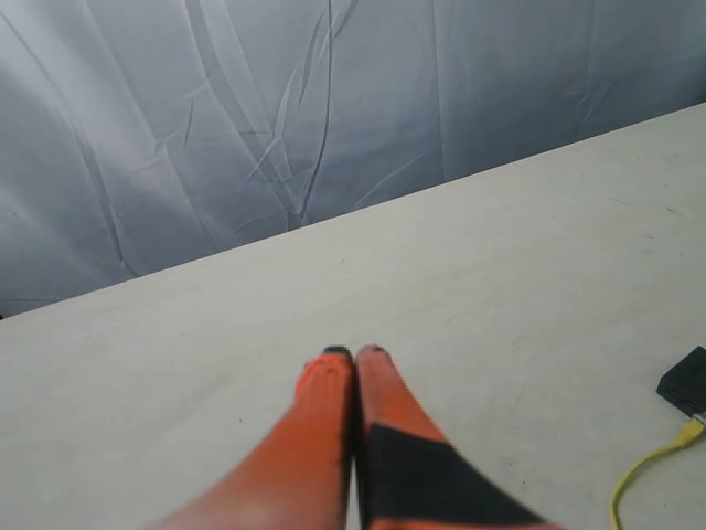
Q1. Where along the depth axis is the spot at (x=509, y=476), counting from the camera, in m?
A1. 0.44 m

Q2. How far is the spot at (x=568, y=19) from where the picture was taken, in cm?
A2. 81 cm

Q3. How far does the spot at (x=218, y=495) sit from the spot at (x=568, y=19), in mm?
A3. 898 mm

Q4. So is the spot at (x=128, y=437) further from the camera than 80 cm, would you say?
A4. no

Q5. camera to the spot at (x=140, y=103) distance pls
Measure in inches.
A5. 28 in

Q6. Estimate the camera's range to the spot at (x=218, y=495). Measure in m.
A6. 0.06 m

